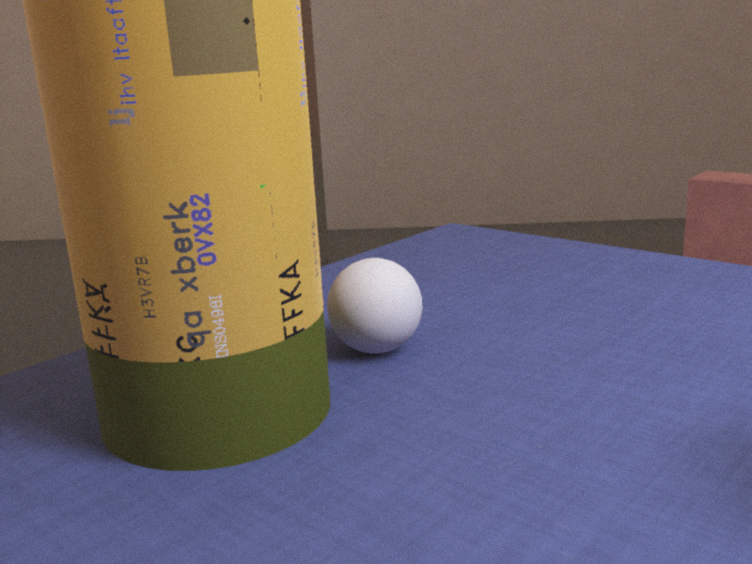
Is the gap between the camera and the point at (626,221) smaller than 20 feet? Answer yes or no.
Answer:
yes
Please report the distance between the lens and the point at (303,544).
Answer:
0.7 feet
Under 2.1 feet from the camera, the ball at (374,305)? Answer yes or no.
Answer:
yes
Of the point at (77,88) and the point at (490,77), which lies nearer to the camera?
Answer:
the point at (77,88)
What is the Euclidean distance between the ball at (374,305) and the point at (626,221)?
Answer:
11.1 feet
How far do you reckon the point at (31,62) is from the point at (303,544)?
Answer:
12.4 feet
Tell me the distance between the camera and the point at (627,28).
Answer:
10.7 feet
